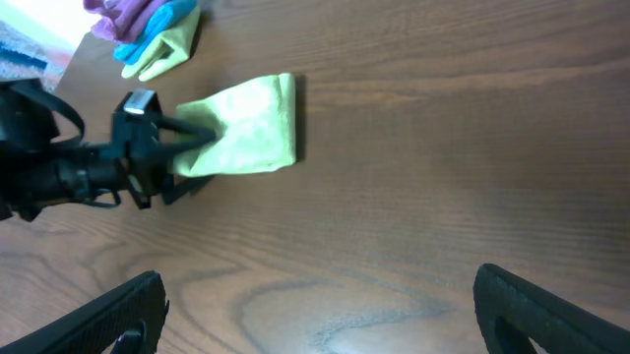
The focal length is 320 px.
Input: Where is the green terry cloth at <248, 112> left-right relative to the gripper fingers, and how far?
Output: 2.9 in to the left
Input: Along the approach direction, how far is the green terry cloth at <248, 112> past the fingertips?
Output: approx. 11.3 in
